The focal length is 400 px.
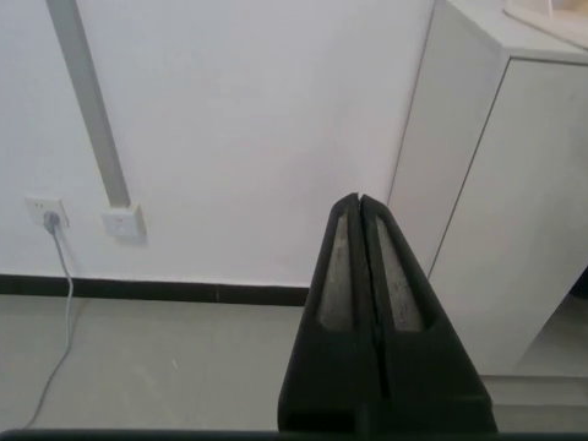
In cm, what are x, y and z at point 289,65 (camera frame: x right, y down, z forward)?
(-0.7, -27.1, 70.3)

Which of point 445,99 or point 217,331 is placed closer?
point 445,99

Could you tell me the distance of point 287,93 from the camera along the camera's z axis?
732mm

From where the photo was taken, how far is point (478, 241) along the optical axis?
0.566 m

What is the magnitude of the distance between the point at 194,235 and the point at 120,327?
30.2 centimetres

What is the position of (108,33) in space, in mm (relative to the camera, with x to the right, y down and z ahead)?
(-304, -307, 681)

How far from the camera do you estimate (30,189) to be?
85.9 cm

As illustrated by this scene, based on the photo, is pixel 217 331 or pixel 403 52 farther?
pixel 217 331

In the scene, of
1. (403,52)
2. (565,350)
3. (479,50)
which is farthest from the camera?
(565,350)

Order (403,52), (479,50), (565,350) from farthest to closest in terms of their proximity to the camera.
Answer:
1. (565,350)
2. (403,52)
3. (479,50)

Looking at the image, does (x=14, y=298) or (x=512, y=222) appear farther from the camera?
(x=14, y=298)

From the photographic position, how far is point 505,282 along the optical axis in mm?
623

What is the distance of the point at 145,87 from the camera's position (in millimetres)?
730

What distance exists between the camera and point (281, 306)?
3.444 ft

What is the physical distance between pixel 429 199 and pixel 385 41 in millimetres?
285

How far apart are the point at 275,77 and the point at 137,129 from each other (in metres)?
0.279

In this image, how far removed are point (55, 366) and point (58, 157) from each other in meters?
0.468

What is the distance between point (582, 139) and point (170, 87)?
646 millimetres

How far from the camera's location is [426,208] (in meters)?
0.625

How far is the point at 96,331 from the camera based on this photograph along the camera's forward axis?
38.72 inches

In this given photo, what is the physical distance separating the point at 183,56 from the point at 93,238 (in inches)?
18.67

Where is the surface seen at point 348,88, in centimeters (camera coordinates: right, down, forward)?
(9.9, -23.9, 72.0)

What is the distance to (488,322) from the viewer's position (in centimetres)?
69.2
